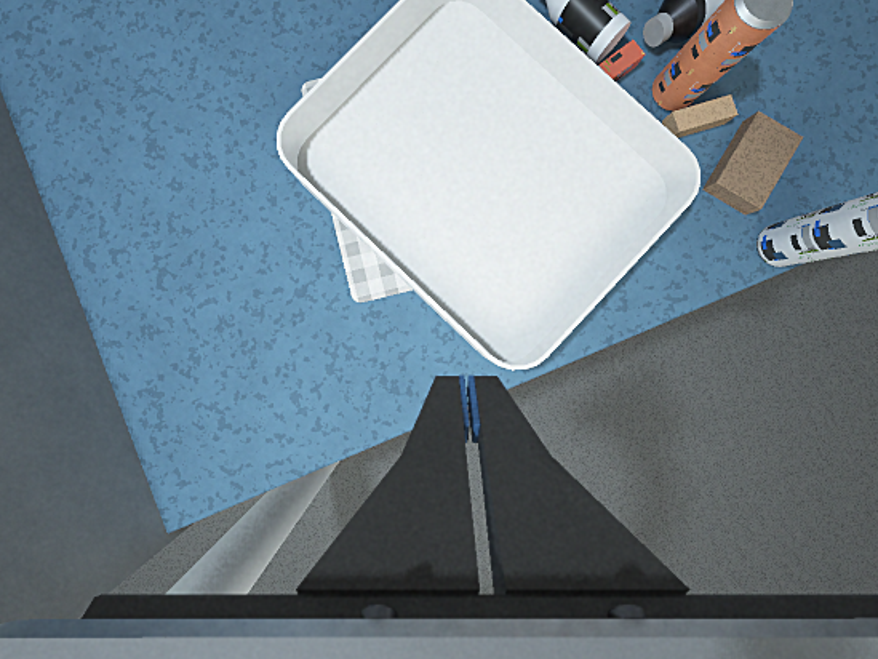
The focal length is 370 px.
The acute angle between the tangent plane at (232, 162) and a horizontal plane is 0 degrees.
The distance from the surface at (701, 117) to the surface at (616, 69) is 12 cm.
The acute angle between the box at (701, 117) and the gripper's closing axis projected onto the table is 17 degrees.
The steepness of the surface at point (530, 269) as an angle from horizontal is 0 degrees.
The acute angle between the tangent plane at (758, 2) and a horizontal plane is 0 degrees.
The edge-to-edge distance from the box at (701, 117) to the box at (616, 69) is 7 cm.
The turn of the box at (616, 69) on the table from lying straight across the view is 37 degrees.
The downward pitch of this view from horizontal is 89 degrees.
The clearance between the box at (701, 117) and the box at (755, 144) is 2 cm.
